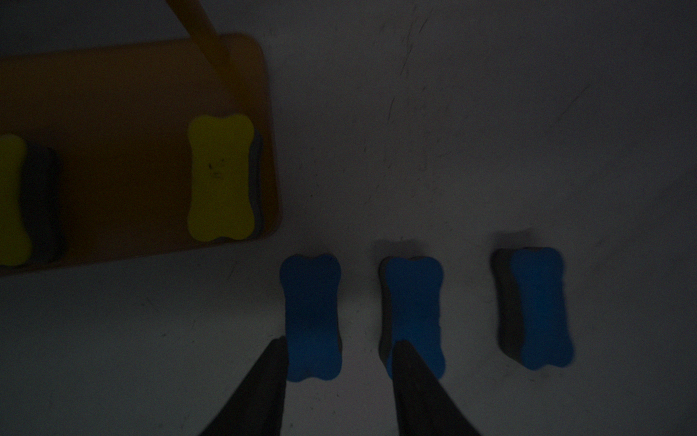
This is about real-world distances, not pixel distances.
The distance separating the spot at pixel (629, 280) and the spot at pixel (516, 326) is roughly 10.7 centimeters.
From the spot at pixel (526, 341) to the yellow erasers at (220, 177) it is 21.0 centimeters.
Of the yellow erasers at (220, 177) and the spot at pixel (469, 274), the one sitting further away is the spot at pixel (469, 274).
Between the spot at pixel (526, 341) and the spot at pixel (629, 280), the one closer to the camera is the spot at pixel (526, 341).
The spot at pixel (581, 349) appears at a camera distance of 17.6 centimeters.
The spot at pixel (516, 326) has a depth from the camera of 15.9 centimeters.
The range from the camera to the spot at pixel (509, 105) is 18.9 centimeters.
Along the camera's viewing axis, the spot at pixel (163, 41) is 17.0 centimeters out.
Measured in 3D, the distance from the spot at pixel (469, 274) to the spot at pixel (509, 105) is 12.6 centimeters.
